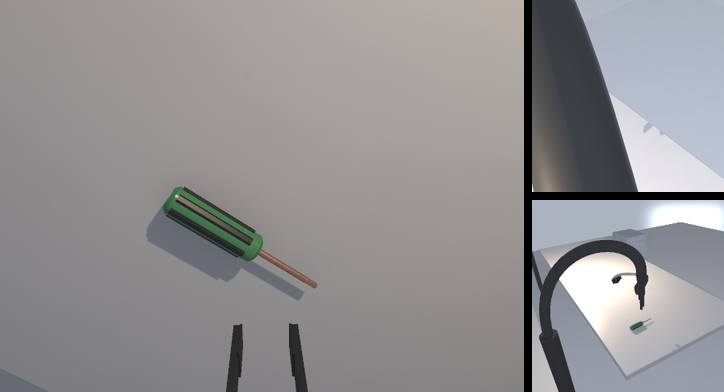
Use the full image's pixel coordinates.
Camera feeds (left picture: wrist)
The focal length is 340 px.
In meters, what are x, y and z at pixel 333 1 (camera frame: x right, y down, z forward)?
(0.045, -0.125, 0.215)

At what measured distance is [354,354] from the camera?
0.306 meters

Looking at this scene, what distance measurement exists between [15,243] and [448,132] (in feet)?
1.100

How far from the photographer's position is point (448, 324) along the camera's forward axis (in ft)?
0.987

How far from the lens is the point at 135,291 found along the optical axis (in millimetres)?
273

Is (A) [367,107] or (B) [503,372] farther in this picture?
(B) [503,372]

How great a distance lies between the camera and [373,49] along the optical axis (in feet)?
0.741

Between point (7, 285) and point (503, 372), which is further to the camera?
point (503, 372)

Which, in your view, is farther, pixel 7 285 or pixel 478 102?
pixel 7 285

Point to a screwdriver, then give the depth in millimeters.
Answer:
(221, 229), 236 millimeters

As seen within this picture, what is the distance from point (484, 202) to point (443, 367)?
0.166m

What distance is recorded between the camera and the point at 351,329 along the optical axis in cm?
29.7

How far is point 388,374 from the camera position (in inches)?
12.41

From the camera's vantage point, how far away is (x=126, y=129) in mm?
233

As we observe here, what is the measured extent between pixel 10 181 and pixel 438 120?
311 mm

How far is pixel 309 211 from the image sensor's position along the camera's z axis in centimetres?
26.0

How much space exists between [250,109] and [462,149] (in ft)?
0.530

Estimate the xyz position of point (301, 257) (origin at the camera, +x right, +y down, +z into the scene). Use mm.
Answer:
(32, 49, 272)
